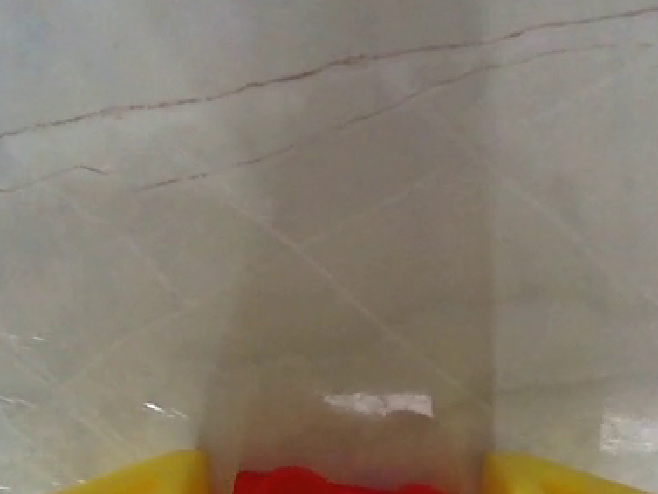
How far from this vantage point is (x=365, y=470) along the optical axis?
9.2 cm

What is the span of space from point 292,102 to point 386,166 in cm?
1.2

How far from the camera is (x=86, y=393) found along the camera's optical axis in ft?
0.287

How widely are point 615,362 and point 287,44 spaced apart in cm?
5.5

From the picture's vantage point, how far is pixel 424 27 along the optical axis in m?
0.069

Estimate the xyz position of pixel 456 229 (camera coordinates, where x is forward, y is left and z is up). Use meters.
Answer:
(0.078, -0.015, 0.002)

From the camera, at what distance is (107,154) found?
0.075 metres

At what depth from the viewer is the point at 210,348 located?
3.33 inches

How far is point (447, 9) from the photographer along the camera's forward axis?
0.225 feet

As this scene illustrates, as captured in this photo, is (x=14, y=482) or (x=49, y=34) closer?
(x=49, y=34)

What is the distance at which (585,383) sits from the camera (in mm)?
86

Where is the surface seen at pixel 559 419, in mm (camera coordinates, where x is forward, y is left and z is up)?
(88, -30, -22)

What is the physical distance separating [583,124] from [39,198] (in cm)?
6.1

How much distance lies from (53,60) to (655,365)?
0.079 m

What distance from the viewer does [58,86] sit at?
72 millimetres

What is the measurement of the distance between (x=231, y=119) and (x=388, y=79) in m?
0.017

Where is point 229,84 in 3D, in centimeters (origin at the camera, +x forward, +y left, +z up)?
(7.2, 1.0, 1.7)

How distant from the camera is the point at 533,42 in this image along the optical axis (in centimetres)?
7.0

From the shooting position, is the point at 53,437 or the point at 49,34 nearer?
the point at 49,34

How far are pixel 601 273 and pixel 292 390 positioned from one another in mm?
40
